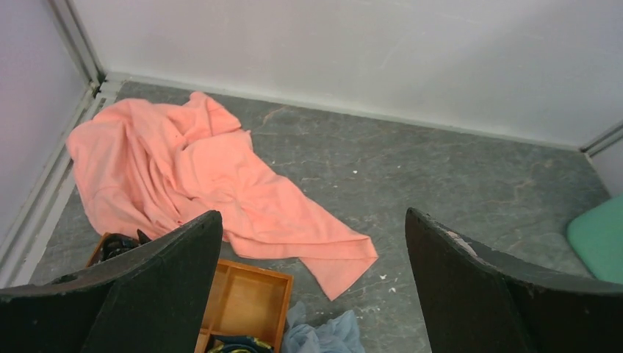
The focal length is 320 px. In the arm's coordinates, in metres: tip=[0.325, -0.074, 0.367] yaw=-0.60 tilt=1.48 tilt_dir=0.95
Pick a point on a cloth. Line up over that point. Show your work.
Cloth: pixel (167, 165)
Spot straight below the gripper: (261, 331)
Offset right in the picture ≈ -0.171 m
Offset up in the picture ≈ 0.231 m
Picture right, in the arm's axes = (cos(yaw), sin(yaw)) = (cos(-0.60), sin(-0.60)) = (0.825, -0.565)
Picture up, in the arm's axes = (-sin(yaw), cos(yaw)) = (0.565, 0.825)
Move = offset right × picture right + offset up × picture up = -0.171 × (0.825, -0.565) + 0.231 × (0.565, 0.825) = (-0.011, 0.287) m
Goal = tip + move = (0.325, -0.074) + (-0.011, 0.287) = (0.314, 0.213) m
Length of the move = √((-0.011)² + 0.287²) = 0.287 m
Lined up before moving (within 0.02 m)? 0.287 ≥ 0.02, so no
